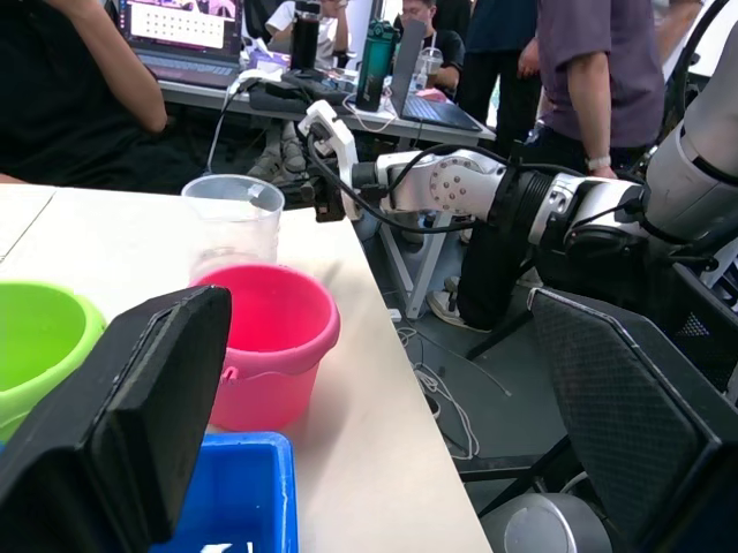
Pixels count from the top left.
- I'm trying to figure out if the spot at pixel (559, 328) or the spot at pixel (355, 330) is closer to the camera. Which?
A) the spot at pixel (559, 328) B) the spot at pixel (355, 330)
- A) the spot at pixel (559, 328)
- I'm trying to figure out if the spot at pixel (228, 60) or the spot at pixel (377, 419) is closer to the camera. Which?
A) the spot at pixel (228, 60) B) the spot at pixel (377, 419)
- B) the spot at pixel (377, 419)
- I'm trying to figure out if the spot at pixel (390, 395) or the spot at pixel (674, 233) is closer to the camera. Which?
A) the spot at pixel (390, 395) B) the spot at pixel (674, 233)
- B) the spot at pixel (674, 233)
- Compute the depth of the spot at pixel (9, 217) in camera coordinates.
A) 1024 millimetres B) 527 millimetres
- B) 527 millimetres
